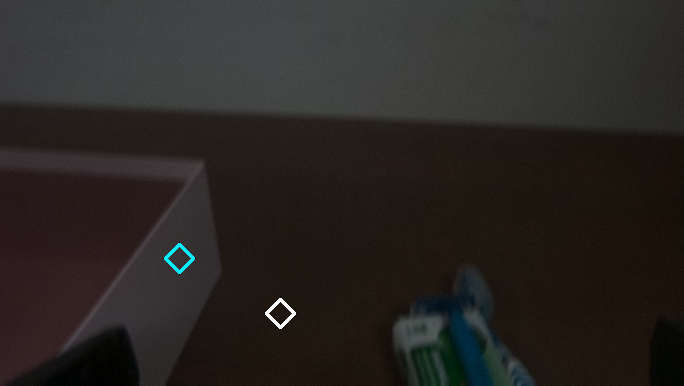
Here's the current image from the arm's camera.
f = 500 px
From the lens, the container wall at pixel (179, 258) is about 31.0 cm away.
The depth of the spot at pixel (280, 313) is 34.6 cm.
